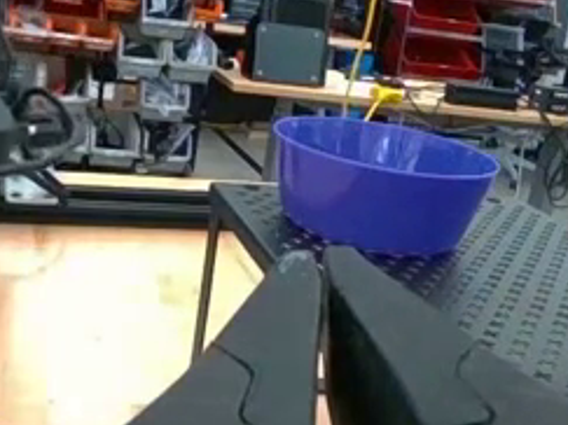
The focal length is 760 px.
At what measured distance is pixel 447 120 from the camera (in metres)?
2.73

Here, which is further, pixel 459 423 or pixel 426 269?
pixel 426 269

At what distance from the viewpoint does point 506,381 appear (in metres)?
0.07

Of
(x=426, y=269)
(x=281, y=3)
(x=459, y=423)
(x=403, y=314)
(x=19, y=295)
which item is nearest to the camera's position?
(x=459, y=423)

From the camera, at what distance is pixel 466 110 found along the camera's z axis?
2.68 m

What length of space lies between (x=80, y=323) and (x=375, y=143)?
24.9 centimetres

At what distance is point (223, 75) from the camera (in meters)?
2.48

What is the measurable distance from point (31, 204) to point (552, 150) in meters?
2.79

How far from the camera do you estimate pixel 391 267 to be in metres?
0.34

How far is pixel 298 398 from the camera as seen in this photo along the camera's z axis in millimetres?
66

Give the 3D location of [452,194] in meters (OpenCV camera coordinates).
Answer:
(0.077, -0.009, 0.355)

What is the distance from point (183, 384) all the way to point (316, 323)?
0.02 m

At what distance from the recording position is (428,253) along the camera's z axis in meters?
0.37

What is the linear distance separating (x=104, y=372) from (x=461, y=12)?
3868mm

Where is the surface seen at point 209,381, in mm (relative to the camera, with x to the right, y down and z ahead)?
(-7, 15, 68)

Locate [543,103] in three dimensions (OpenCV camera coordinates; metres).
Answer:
(0.998, -0.425, 2.964)

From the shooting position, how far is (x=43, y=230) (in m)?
0.71

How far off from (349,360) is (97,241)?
0.64 m

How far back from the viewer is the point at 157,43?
2.42 metres

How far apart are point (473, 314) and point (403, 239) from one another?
0.07 m

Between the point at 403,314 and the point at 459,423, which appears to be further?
the point at 403,314

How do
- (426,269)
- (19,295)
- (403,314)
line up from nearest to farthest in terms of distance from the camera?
1. (403,314)
2. (426,269)
3. (19,295)

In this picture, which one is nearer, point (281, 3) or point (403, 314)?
point (403, 314)
